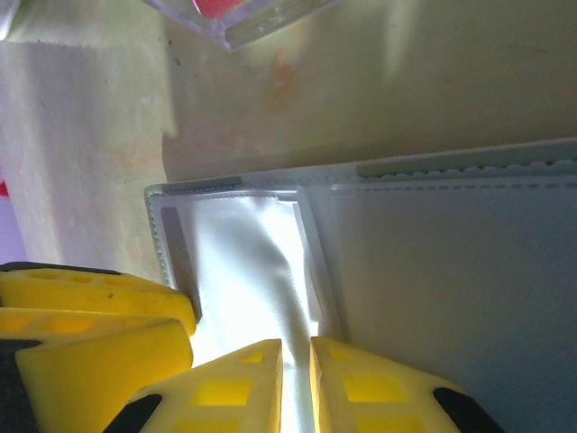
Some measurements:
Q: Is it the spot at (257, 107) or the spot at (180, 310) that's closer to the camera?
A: The spot at (257, 107).
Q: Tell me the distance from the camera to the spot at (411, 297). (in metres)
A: Approximately 0.072 m.
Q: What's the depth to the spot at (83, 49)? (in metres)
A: Approximately 0.173 m.
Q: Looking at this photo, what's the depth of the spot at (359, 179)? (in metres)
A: Approximately 0.075 m.
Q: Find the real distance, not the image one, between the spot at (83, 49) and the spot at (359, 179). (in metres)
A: Approximately 0.171 m.
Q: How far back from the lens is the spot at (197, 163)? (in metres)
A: Approximately 0.123 m.
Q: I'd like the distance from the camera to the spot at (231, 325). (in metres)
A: Approximately 0.119 m.
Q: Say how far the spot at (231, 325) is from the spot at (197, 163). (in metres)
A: Approximately 0.057 m.
